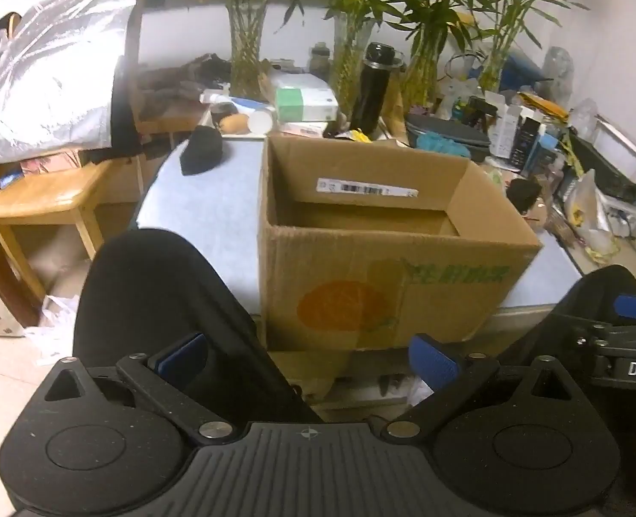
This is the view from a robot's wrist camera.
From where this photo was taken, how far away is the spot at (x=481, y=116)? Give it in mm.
The camera is 746 mm from the spot at (x=481, y=116).
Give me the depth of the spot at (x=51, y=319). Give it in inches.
Close to 26.7 in.
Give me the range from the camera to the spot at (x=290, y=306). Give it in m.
I'd say 0.263 m.
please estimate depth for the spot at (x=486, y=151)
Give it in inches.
26.0 in or so.
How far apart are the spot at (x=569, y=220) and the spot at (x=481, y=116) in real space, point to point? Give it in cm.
approx 37.6 cm
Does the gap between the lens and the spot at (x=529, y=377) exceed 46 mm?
yes
